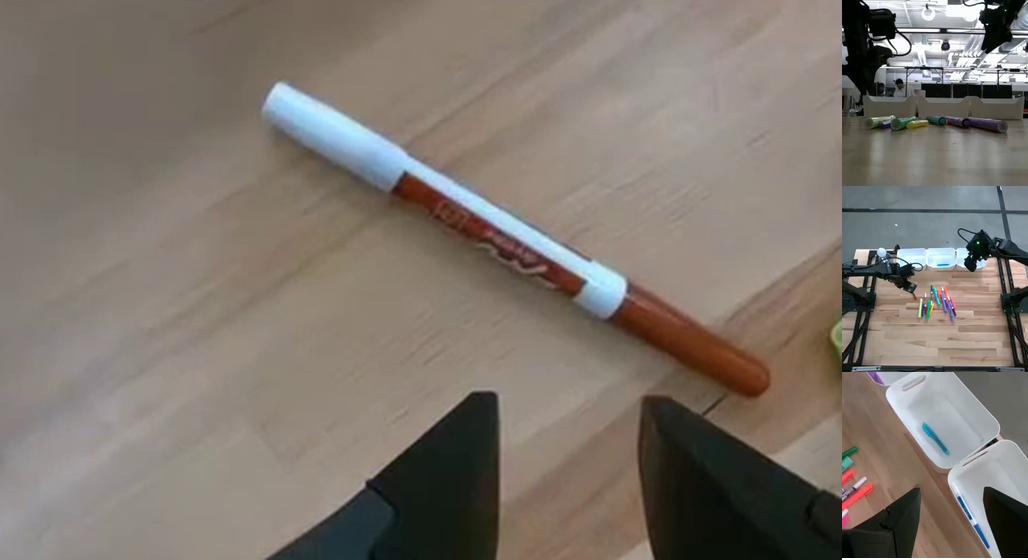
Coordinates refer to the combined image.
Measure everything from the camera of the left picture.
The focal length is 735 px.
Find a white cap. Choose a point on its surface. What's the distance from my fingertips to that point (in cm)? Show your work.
Where the fingertips would meet: pixel (582, 435), depth ≈ 11.0 cm
White cap: pixel (336, 135), depth ≈ 15.7 cm
Ahead = object depth - fingertip depth = 15.7 - 11.0 = 4.7 cm
Right of the fingertips ≈ -4.8 cm
Down from the fingertips ≈ -5.6 cm
Distance = √(ahead² + right² + down²) = √(4.7² + (-4.8)² + (-5.6)²) = 8.7 cm
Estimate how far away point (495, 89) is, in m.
0.168
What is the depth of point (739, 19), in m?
0.175
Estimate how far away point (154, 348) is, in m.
0.164
